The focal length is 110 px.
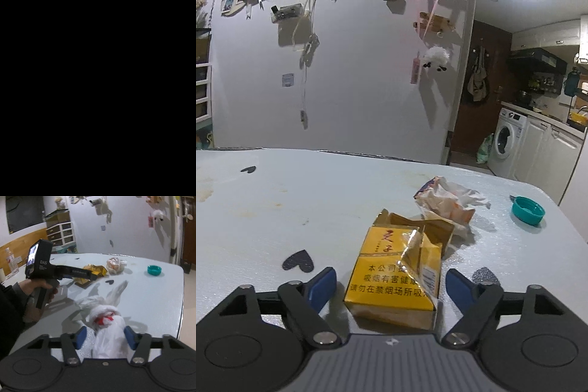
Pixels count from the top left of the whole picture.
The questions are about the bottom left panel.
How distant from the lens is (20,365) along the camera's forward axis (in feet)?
0.14

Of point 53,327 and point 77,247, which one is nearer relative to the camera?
point 53,327

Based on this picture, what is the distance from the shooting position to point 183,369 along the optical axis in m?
0.04

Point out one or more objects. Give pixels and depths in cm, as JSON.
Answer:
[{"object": "white plastic bag", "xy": [110, 340], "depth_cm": 11.0}]

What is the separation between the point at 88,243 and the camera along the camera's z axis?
4.162 ft

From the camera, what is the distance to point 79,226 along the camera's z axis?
119.0 cm

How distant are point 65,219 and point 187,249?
2.68 metres

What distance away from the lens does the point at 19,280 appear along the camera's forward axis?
545 millimetres

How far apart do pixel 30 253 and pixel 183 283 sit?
428 mm

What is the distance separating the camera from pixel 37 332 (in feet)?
0.69

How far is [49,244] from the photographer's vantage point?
21.0 cm

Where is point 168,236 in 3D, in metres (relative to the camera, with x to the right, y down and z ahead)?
(0.558, -0.479, 0.691)

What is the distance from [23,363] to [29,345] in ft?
0.08

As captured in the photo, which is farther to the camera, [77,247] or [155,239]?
[77,247]

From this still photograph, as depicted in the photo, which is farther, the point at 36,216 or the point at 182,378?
the point at 36,216

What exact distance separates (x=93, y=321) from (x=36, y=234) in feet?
5.96

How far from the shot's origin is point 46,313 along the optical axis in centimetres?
25.8

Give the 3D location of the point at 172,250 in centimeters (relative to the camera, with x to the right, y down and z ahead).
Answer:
(62.7, -38.9, 75.9)
